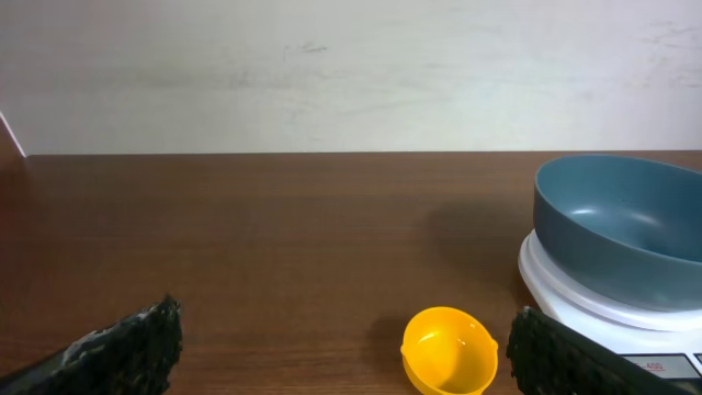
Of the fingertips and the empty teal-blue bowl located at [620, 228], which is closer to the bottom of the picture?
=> the fingertips
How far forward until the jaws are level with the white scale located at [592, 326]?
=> 132mm
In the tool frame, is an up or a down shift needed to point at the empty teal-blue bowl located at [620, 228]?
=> down
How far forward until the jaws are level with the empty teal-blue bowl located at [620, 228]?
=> 234mm
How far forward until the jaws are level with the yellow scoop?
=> 119mm
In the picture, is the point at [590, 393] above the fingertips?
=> no
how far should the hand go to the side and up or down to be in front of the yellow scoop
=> right 74mm, down 149mm
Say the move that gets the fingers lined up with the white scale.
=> right 188mm, down 138mm
